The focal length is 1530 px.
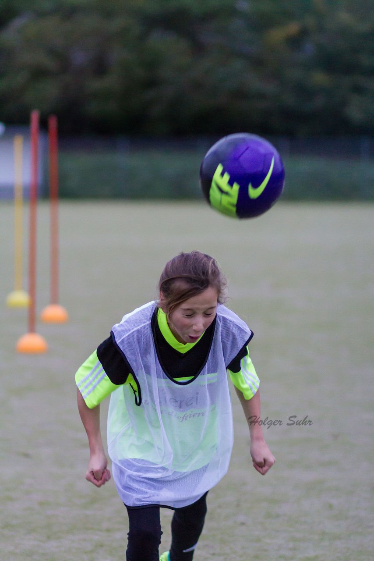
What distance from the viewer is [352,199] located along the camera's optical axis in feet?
201

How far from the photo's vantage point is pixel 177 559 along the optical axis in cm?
583

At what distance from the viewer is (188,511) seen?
5562mm

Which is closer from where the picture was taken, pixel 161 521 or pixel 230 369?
pixel 230 369

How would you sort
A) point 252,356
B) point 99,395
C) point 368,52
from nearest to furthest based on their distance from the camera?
point 99,395 < point 252,356 < point 368,52

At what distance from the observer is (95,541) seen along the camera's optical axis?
6.41m

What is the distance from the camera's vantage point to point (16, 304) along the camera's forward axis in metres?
17.3

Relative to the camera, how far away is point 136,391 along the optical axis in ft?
17.3

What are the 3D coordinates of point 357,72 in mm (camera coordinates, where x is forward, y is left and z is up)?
(77625, -8663, 10576)

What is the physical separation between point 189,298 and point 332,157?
58299 millimetres

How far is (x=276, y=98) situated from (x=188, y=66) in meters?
4.86

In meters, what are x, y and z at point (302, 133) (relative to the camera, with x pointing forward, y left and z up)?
(79.19, -5.98, 7.64)

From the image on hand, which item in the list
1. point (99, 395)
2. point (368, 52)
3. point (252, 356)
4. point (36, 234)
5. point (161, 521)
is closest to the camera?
point (99, 395)

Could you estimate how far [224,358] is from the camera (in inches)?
210

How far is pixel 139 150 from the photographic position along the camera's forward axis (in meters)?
65.8

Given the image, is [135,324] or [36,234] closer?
[135,324]

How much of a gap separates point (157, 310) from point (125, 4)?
242 ft

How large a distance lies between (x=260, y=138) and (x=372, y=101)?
226ft

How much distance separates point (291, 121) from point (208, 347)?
74.7 m

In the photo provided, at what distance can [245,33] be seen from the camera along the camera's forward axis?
7856cm

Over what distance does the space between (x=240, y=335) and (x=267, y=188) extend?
188 centimetres

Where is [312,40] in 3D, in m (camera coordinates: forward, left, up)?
(78.62, -6.43, 12.33)

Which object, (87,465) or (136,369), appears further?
(87,465)
